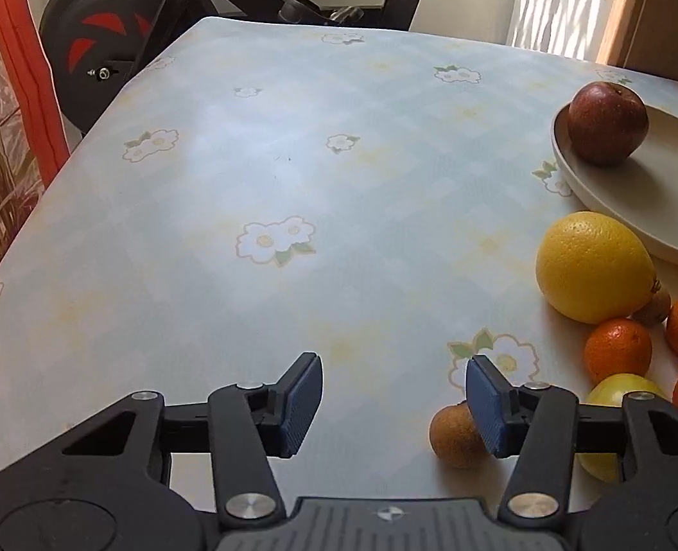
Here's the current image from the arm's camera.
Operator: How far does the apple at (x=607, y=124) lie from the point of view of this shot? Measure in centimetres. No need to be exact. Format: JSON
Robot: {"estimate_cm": 28}
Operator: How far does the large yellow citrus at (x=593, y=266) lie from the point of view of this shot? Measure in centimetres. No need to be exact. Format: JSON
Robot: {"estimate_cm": 20}
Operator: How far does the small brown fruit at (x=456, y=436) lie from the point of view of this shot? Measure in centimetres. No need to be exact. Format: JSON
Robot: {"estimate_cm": 18}
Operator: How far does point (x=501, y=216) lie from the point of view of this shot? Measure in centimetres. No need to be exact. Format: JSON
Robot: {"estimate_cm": 29}
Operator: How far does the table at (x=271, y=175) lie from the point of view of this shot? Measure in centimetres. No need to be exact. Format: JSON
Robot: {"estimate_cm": 31}
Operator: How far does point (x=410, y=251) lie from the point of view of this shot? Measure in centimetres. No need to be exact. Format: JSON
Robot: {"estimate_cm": 27}
